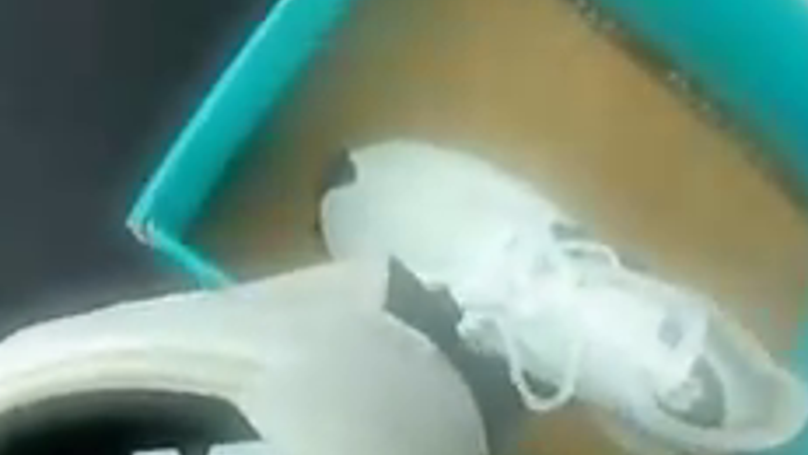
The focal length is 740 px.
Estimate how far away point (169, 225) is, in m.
0.305
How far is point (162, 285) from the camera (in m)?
0.382
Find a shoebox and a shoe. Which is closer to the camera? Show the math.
Shoebox: at (533, 5), depth ≈ 47.2 cm
Shoe: at (596, 330), depth ≈ 34.7 cm
Compare the depths: 34.7 < 47.2
Closer to the camera: shoe
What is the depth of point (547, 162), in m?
0.461
